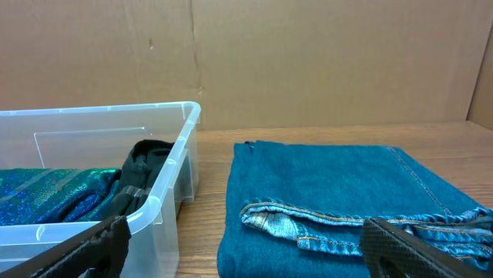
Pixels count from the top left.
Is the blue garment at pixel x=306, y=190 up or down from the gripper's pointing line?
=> Down.
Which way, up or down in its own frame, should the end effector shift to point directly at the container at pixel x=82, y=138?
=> Down.
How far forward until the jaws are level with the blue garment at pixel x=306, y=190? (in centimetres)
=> Around 20.2 centimetres.
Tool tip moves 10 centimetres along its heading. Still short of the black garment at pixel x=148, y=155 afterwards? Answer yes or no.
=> Yes.
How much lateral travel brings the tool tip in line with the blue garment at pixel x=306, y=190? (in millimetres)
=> Right by 82 millimetres.
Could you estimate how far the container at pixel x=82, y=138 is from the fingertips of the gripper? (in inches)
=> Around 17.0 inches.
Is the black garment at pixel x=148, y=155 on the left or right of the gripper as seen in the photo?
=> Left.
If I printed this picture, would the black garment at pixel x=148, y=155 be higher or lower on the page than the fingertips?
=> Higher.
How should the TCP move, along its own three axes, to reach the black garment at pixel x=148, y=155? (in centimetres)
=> Left by 12.4 centimetres, down by 8.1 centimetres and forward by 20.8 centimetres.
